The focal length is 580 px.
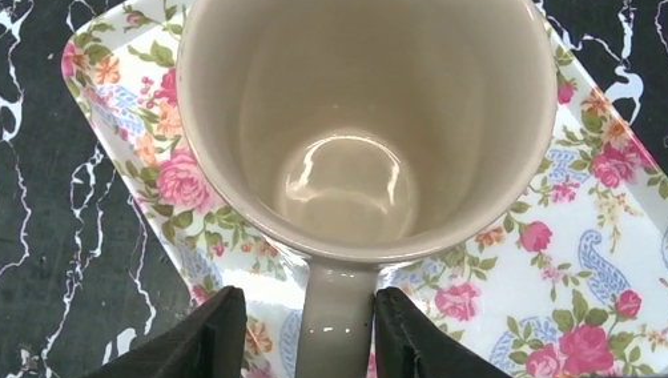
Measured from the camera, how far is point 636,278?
27.2 cm

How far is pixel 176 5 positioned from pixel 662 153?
256mm

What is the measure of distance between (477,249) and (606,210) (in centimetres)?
6.8

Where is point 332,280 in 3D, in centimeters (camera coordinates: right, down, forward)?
(-0.1, 2.3, 14.6)

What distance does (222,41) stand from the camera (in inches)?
5.91

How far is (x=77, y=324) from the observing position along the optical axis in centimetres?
26.1

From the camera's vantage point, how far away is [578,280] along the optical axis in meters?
0.270

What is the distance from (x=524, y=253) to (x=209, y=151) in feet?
0.611

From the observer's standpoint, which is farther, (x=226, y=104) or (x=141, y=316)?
(x=141, y=316)

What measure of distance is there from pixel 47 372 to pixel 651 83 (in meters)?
0.329

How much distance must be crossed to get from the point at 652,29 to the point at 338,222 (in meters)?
0.226

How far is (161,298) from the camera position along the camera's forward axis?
26.5 cm

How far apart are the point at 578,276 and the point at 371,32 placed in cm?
17.0

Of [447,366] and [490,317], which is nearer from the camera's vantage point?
[447,366]

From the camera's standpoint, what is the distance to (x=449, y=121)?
175 mm

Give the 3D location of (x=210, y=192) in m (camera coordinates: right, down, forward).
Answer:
(-0.058, 0.002, 0.275)

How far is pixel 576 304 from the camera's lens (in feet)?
0.878

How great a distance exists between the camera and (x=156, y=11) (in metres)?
0.291

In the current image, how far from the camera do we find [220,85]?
15.2 cm

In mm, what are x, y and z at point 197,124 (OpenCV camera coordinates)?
(-32, -15, 137)

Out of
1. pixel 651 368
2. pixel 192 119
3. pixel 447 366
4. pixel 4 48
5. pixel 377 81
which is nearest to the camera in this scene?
pixel 447 366

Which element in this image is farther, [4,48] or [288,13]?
[4,48]

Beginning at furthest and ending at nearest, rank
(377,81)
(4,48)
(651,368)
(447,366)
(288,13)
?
(4,48) → (651,368) → (377,81) → (288,13) → (447,366)
